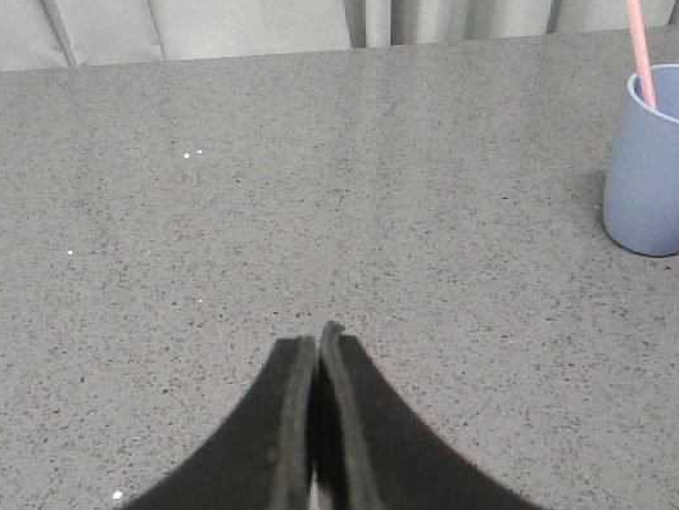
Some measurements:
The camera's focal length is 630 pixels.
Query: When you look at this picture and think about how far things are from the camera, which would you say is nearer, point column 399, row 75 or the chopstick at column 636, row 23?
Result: chopstick at column 636, row 23
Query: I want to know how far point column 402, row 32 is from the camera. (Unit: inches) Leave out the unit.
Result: 27.0
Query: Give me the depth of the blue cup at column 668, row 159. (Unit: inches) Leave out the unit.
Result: 14.5
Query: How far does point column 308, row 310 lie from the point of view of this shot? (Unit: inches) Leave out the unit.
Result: 15.4
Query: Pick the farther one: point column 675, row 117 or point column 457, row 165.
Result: point column 457, row 165
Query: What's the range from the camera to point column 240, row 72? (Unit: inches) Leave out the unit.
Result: 24.5
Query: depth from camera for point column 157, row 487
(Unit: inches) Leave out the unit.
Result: 2.8
